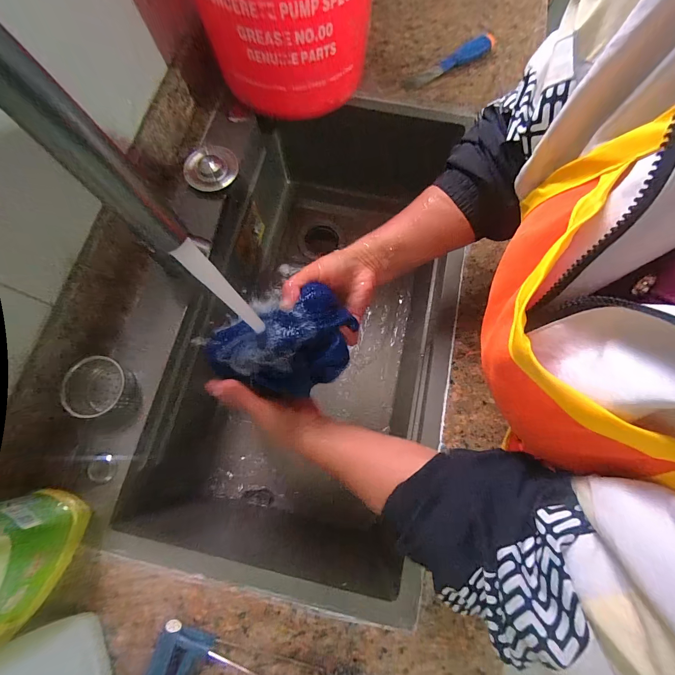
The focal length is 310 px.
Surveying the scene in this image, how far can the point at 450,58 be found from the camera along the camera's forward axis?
21.73 inches

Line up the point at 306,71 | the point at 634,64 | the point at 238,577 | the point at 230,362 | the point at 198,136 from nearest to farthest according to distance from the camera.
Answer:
1. the point at 634,64
2. the point at 230,362
3. the point at 238,577
4. the point at 306,71
5. the point at 198,136

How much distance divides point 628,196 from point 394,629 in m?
0.446

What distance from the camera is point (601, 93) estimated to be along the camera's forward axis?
17.5cm

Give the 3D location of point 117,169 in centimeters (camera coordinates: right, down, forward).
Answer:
(-10.2, -7.8, 14.5)

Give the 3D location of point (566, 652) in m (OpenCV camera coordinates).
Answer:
(0.114, 0.157, 0.157)

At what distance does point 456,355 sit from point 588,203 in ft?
0.904

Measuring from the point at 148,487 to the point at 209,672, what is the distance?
0.270m

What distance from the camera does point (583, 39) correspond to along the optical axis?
0.582 ft

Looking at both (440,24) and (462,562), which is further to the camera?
(440,24)

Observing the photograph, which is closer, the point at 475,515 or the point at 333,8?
the point at 475,515

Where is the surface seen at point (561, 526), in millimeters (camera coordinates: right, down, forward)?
(123, 103, 172)

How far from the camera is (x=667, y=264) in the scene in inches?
5.79

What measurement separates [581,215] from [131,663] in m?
0.571

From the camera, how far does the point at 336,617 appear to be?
1.149ft

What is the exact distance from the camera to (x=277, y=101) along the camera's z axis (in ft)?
1.645

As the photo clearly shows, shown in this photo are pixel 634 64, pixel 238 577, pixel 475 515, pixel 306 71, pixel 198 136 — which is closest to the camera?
pixel 634 64

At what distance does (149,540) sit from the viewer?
0.375 m

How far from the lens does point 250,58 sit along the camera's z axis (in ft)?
1.457

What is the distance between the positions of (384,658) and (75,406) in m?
0.450

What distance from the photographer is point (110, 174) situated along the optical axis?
144 mm

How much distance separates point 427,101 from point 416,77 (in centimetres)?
5.8

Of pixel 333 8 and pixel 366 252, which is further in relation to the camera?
pixel 333 8
